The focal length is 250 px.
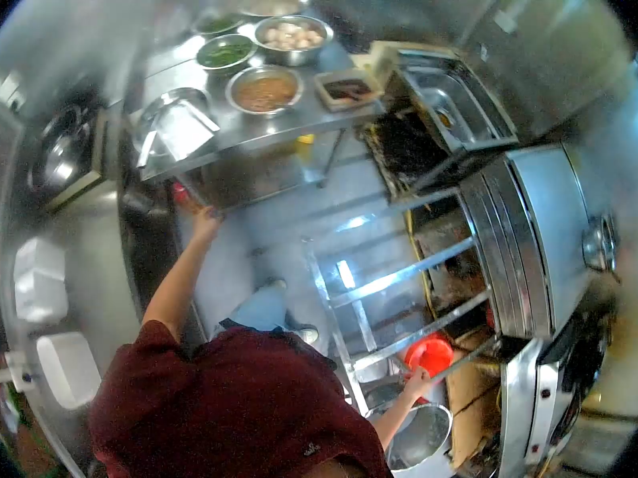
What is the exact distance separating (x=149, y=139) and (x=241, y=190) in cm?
88.8

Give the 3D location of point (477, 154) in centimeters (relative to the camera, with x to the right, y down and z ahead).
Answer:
(63.7, -33.7, 79.3)

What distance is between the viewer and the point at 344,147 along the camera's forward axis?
57.19 inches

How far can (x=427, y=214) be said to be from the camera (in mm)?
1211

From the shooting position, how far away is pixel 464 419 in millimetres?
1135

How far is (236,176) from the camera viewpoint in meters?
1.370

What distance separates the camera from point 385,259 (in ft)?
4.808

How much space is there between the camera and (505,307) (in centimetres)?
71.1

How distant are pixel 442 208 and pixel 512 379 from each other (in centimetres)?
85.8

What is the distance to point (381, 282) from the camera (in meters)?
0.761

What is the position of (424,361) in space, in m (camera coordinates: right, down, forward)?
(0.594, 0.691, 1.163)

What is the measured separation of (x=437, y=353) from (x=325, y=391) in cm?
113.0

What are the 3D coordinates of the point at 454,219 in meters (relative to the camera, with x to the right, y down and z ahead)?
(0.620, -0.090, 1.000)

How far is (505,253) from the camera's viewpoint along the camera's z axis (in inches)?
27.09

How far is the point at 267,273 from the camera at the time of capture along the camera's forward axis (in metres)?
1.449
